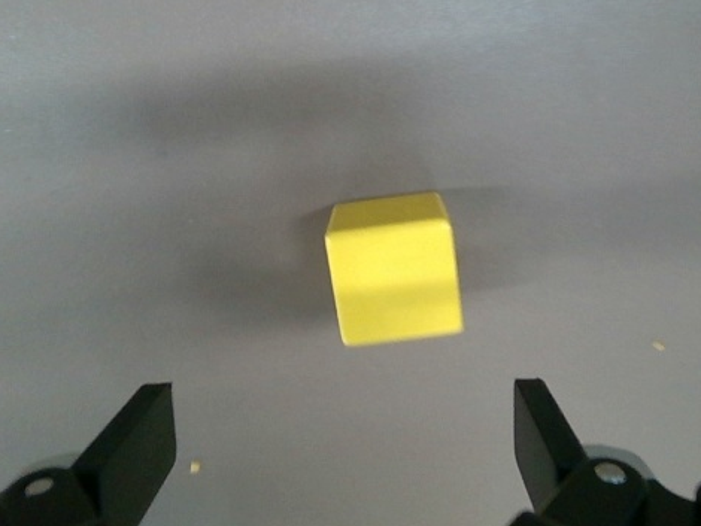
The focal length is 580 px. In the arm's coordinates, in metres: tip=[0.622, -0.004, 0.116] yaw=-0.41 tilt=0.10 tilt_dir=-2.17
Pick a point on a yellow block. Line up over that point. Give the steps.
Yellow block: pixel (390, 246)
Spot straight below the gripper: (357, 293)
Gap right in the image: about 0.013 m
Gap up in the image: about 0.020 m
Image right, in the arm's axes = (cos(yaw), sin(yaw)) = (cos(-0.41), sin(-0.41)) = (0.917, -0.399)
Image up, in the arm's axes = (-sin(yaw), cos(yaw)) = (0.399, 0.917)
Move = gap right * image right + gap up * image up = 0.013 * (0.917, -0.399) + 0.020 * (0.399, 0.917) = (0.020, 0.013) m
Target = tip + move = (0.622, -0.004) + (0.020, 0.013) = (0.642, 0.009) m
Length of the move = sqrt(0.020^2 + 0.013^2) = 0.024 m
Lined up to begin with (within 0.02 m)? 0.024 >= 0.02, so no
